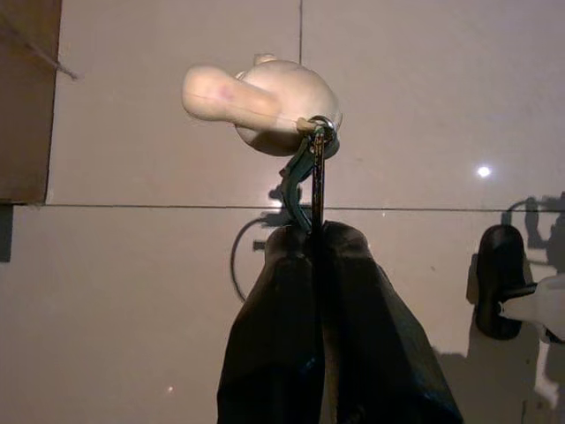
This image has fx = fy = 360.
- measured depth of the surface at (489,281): 59 centimetres
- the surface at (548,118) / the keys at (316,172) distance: 70 centimetres
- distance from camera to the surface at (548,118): 61 centimetres
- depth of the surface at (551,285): 42 centimetres
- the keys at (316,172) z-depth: 9 centimetres
